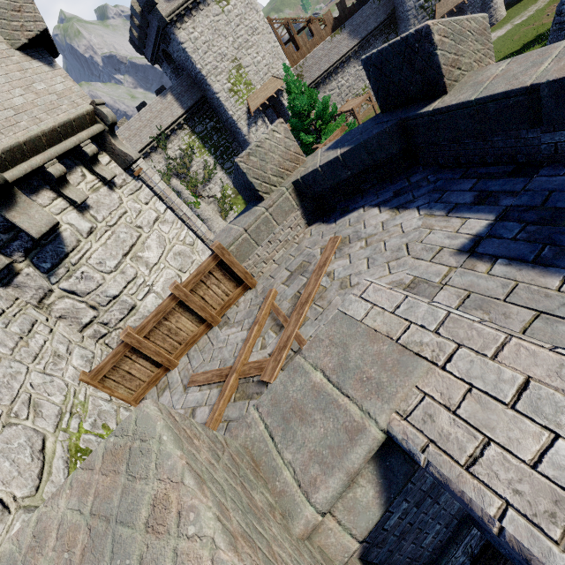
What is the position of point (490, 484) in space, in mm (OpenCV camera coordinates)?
(999, 969, 1357)

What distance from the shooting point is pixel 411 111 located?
4.65 meters

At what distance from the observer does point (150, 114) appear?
30188mm

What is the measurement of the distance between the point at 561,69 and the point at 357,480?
182 inches

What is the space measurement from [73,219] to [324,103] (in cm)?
1710

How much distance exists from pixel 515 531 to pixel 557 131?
4.27 m

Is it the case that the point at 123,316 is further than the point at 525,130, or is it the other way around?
the point at 123,316

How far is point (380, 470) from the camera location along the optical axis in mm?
1893

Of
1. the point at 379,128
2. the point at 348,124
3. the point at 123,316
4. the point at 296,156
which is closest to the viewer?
the point at 379,128

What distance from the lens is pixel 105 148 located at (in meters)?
6.96

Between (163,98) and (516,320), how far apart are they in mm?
37317

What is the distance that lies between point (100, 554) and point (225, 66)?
37933mm

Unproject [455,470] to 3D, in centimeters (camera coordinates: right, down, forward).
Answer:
(90, 97, 146)

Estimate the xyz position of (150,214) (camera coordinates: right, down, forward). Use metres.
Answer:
(-3.51, -1.79, 7.50)

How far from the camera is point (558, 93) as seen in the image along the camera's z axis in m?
3.12

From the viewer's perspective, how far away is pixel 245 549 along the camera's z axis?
1.27 meters

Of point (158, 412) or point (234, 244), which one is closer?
point (158, 412)

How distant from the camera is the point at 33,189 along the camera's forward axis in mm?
5398

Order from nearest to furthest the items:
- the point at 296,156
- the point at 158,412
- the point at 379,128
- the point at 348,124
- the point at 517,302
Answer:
the point at 158,412 → the point at 517,302 → the point at 379,128 → the point at 296,156 → the point at 348,124

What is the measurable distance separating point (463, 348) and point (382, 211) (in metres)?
3.79

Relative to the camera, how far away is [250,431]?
233cm

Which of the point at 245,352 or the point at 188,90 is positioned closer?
the point at 245,352

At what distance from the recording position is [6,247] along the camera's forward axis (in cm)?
521
